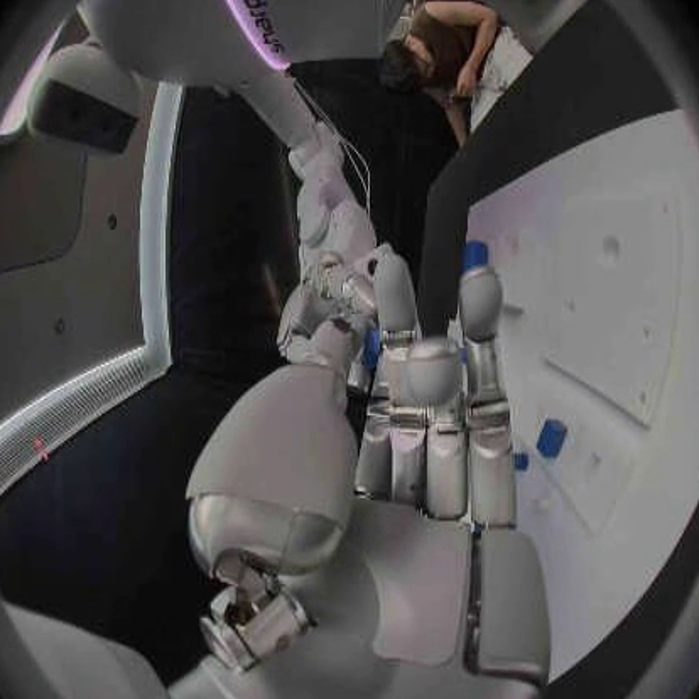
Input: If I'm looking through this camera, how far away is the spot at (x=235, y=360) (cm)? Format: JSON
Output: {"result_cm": 143.3}
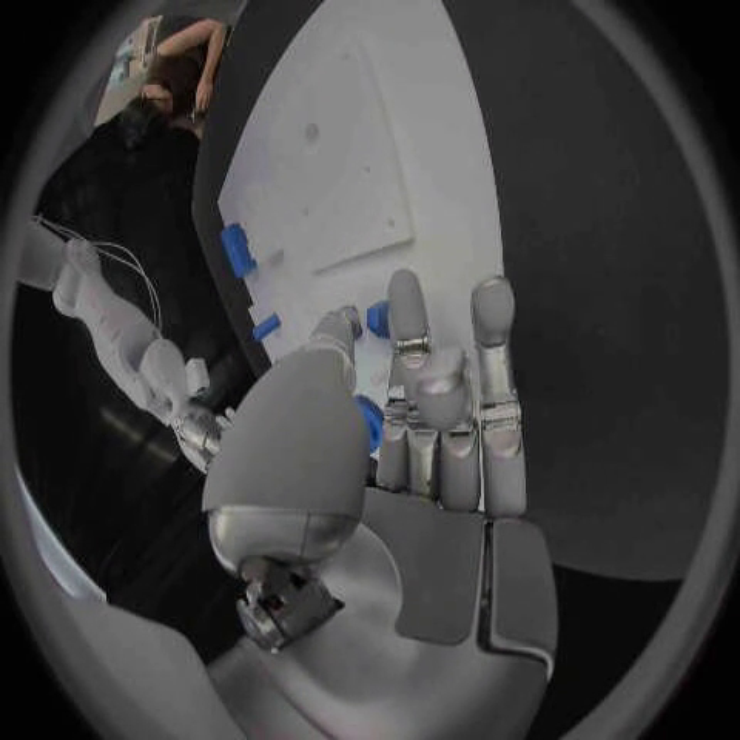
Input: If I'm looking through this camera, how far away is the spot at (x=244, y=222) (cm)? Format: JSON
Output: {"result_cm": 24.0}
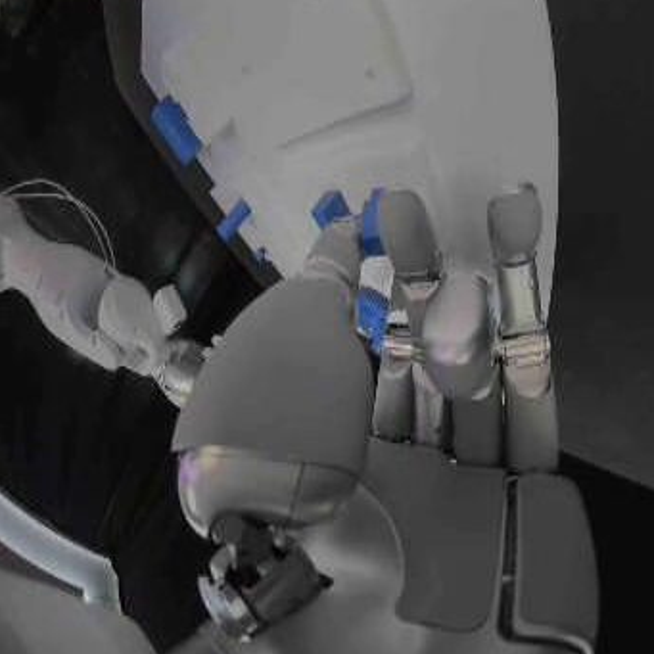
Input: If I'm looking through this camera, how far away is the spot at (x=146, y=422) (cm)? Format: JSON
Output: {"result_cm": 112.3}
